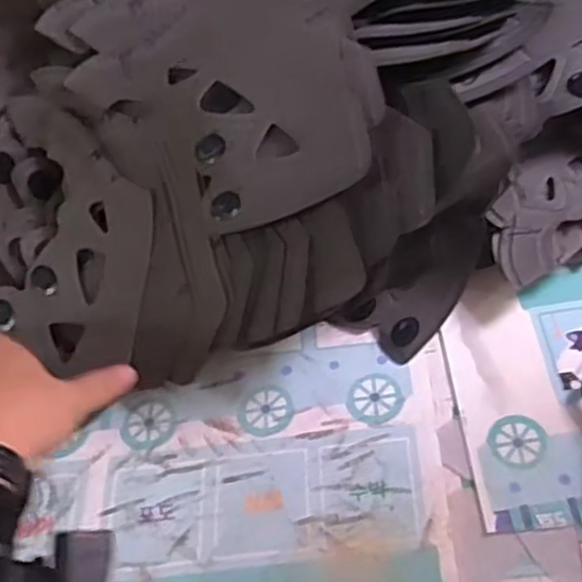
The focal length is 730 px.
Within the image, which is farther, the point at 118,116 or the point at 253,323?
the point at 118,116

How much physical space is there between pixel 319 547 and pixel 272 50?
1.132 ft

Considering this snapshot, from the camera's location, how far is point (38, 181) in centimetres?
59.2

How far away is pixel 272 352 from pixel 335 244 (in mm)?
118

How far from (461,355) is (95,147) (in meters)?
0.31

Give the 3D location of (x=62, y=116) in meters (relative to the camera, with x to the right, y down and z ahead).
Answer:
(-0.167, -0.130, 0.573)

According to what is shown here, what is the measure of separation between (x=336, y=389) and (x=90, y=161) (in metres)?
0.25

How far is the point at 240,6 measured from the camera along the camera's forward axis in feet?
1.83

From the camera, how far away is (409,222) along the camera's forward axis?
0.47m

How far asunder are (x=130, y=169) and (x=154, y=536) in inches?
10.21

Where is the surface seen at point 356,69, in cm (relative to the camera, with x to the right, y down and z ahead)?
(4.6, -15.3, 50.4)

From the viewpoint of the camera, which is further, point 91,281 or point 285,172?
point 91,281

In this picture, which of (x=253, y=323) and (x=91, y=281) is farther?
(x=91, y=281)

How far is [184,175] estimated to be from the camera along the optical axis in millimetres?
538

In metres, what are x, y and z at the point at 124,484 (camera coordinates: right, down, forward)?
(-0.112, 0.134, 0.522)

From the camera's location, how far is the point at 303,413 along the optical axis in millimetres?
530

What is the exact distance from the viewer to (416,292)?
1.818ft

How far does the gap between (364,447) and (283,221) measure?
0.17 m

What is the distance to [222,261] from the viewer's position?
524mm

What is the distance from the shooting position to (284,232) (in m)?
0.50

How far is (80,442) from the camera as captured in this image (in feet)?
1.78
